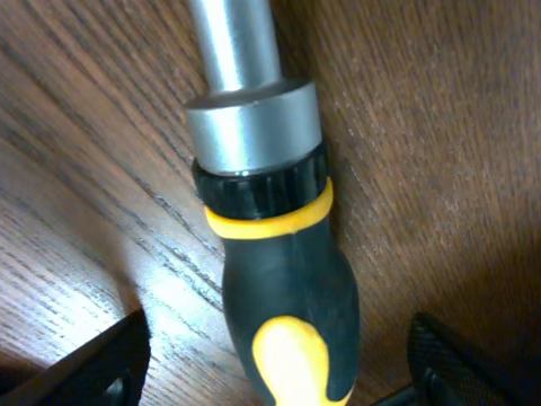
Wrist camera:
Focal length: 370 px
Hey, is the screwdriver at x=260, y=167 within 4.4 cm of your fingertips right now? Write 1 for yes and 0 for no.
0
